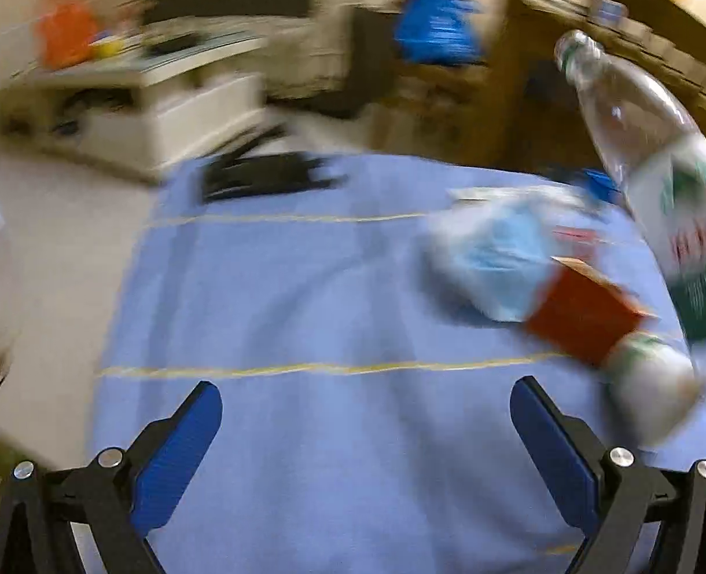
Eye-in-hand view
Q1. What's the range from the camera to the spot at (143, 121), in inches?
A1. 37.8

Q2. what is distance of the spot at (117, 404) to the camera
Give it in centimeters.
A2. 20.1

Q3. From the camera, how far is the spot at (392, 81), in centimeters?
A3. 123.2

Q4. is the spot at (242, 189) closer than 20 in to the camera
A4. Yes.

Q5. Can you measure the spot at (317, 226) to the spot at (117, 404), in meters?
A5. 0.243

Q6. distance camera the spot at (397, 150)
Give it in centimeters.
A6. 148.1

